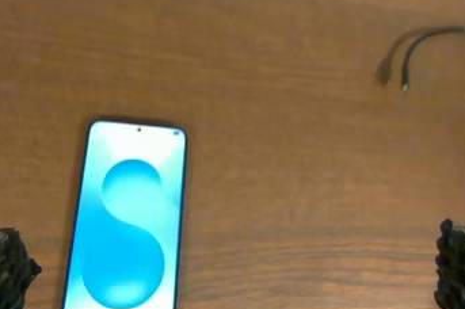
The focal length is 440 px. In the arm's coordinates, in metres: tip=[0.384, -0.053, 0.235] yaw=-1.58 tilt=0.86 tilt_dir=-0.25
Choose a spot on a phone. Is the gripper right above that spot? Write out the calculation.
Phone: pixel (122, 266)
Going straight down, the gripper lands at: (143, 263)
Gap right in the picture ~ -0.014 m
Gap up in the picture ~ -0.002 m
Picture right, in the arm's axes = (cos(yaw), sin(yaw)) = (cos(-1.58), sin(-1.58)) = (-0.009, -1.000)
Picture up, in the arm's axes = (-sin(yaw), cos(yaw)) = (1.000, -0.009)
Move = gap right * picture right + gap up * picture up = -0.014 * (-0.009, -1.000) + (-0.002) * (1.000, -0.009) = (-0.002, 0.014) m
New position = tip + move = (0.384, -0.053) + (-0.002, 0.014) = (0.382, -0.039) m
Distance to move = sqrt((-0.002)**2 + 0.014**2) = 0.014 m
Lined up (within 0.02 m)? 0.014 < 0.02, so yes
